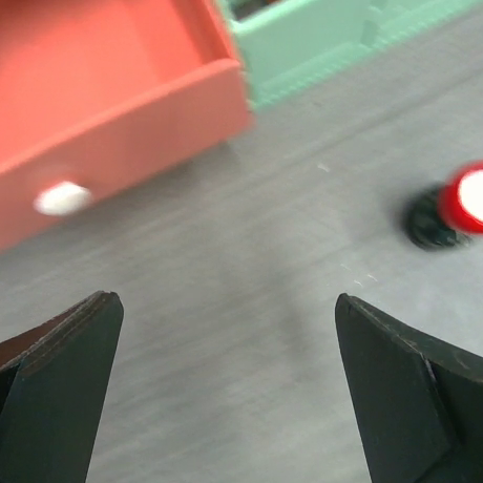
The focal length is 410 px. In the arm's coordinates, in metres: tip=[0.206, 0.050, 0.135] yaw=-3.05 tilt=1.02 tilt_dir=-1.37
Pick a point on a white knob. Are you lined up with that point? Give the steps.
White knob: at (65, 198)
Spot straight below the gripper: (262, 306)
Error right in the image ~ -0.072 m
Error up in the image ~ 0.046 m
Image right, in the arm's axes = (cos(yaw), sin(yaw)) = (cos(-3.05), sin(-3.05)) = (-0.996, -0.091)
Image up, in the arm's axes = (-sin(yaw), cos(yaw)) = (0.091, -0.996)
Move = error right * image right + error up * image up = -0.072 * (-0.996, -0.091) + 0.046 * (0.091, -0.996) = (0.076, -0.039) m
New position = tip + move = (0.206, 0.050) + (0.076, -0.039) = (0.282, 0.011) m
Distance to move = sqrt(0.076**2 + (-0.039)**2) = 0.085 m
Lined up (within 0.02 m)? 0.085 >= 0.02, so no
